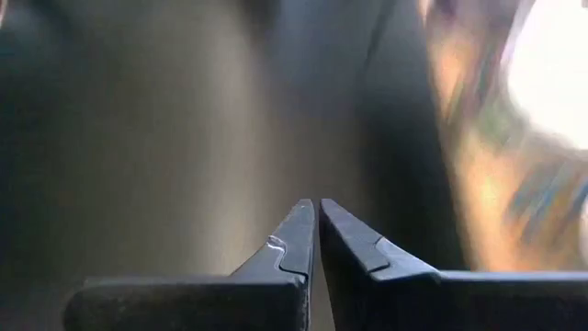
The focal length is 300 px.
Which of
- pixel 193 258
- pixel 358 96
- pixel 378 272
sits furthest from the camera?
pixel 358 96

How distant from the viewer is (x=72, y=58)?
0.417m

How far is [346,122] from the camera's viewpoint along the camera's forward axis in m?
0.409

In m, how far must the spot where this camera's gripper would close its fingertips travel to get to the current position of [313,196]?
0.265

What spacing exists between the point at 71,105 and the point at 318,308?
1.345 feet

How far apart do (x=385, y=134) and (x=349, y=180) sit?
85 millimetres

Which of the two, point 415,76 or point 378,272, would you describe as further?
point 415,76

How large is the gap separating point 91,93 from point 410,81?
1.474 ft

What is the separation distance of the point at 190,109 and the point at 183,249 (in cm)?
18.3

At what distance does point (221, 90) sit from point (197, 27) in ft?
0.392

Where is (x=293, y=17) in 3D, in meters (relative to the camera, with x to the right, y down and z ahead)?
(0.000, -0.232, 0.464)

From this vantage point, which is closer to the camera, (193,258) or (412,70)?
(193,258)

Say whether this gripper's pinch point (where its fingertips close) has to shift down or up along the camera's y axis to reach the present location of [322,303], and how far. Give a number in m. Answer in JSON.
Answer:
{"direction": "down", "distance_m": 0.137}

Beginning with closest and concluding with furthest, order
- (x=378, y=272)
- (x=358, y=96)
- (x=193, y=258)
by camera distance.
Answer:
(x=378, y=272), (x=193, y=258), (x=358, y=96)

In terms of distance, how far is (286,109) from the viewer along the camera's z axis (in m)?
0.409

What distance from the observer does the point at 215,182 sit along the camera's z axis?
1.219 ft

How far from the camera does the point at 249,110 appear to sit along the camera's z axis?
40.6 cm

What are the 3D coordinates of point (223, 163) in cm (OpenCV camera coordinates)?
(-8.9, -0.4, 38.0)

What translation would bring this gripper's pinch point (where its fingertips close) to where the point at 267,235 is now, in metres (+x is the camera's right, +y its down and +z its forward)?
(-0.041, 0.064, 0.246)

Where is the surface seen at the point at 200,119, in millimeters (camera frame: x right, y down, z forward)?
(-124, -62, 397)

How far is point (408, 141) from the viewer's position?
0.405m

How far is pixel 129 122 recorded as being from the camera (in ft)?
1.281

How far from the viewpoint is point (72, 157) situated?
1.218 ft

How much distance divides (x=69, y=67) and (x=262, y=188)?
0.324 m

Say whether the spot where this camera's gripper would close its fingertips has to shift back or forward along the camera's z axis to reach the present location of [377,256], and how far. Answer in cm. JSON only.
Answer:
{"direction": "back", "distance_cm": 4.4}

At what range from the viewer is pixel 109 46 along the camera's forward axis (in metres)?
0.428
